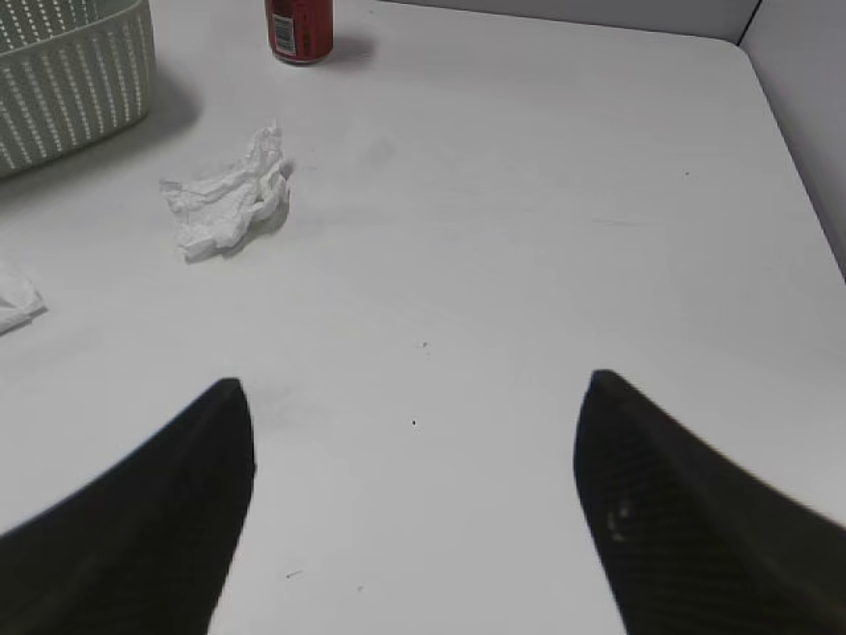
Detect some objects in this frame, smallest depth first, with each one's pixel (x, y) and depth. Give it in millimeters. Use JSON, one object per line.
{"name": "crumpled white tissue", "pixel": [20, 302], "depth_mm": 382}
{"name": "gray plastic basket", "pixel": [74, 74], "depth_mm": 434}
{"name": "crumpled white tissue", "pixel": [213, 213], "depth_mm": 438}
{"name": "red can", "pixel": [300, 32], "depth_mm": 549}

